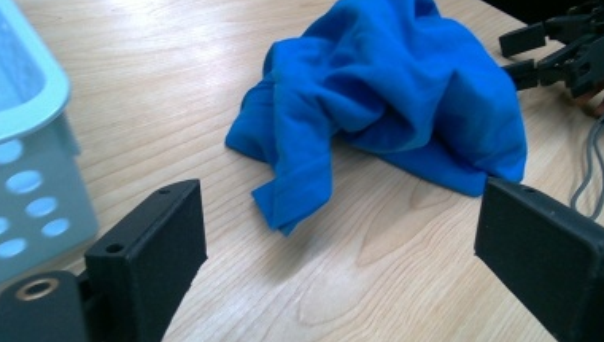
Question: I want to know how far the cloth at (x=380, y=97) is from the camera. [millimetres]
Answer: Looks like 162 mm.

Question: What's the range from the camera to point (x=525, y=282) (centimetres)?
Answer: Estimated at 7.8 cm.

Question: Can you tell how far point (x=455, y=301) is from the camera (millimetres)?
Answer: Maybe 175 mm.

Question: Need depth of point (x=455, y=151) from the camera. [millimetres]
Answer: Looks like 225 mm.

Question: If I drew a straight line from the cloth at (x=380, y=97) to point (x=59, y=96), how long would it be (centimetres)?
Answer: Roughly 12.4 cm in a straight line.

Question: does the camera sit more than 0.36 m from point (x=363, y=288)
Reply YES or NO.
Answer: NO

